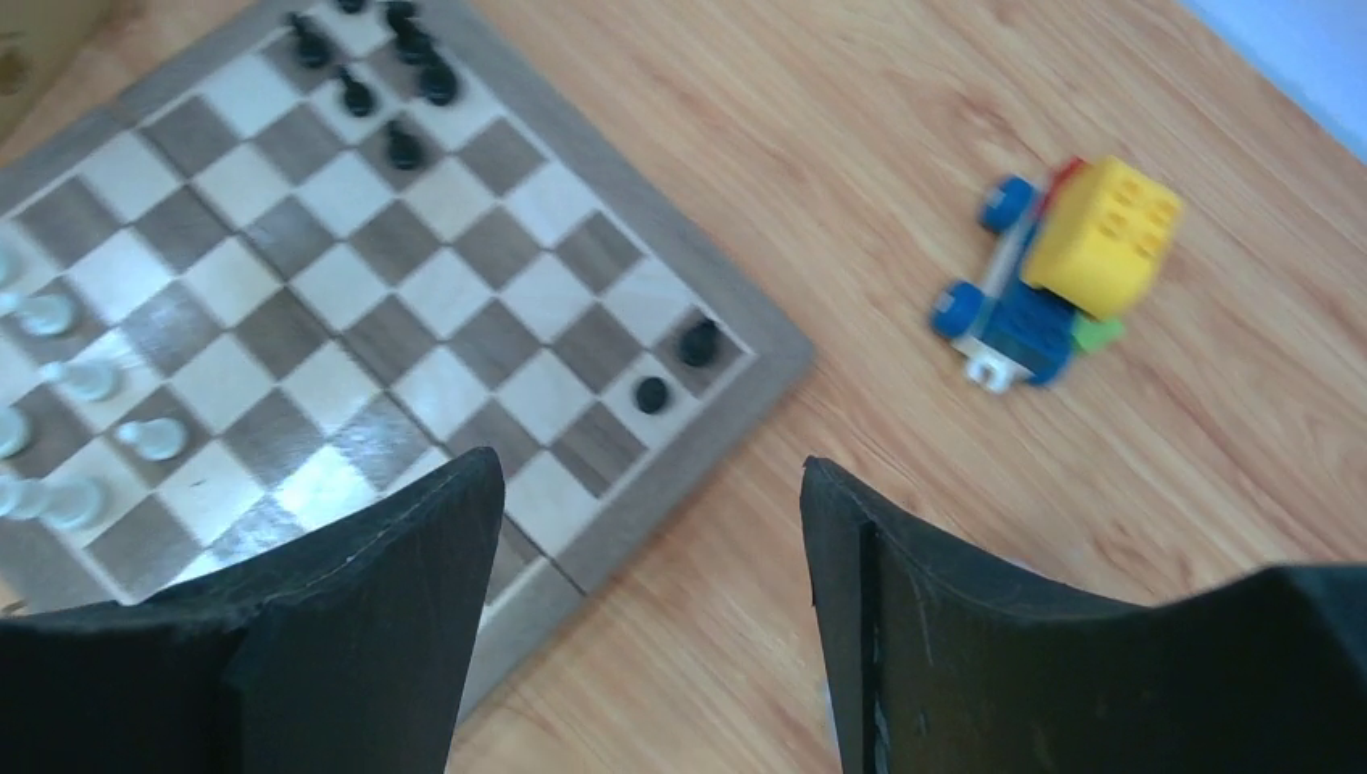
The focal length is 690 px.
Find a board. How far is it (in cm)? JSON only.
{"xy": [373, 318], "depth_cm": 28.5}
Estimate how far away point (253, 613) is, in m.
0.064
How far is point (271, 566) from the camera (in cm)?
8.4
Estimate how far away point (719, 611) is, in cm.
30.3
